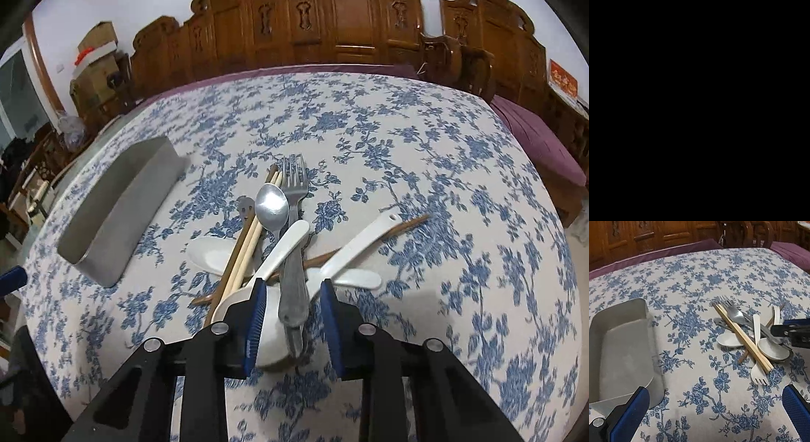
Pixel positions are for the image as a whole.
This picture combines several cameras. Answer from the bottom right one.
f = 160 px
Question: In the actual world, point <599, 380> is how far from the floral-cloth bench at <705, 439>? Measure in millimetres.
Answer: 204 mm

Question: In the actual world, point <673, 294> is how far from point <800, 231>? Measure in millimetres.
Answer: 1512 mm

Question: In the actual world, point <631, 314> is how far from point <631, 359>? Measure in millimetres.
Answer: 109 mm

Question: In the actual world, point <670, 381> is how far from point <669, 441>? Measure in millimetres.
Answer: 90 mm

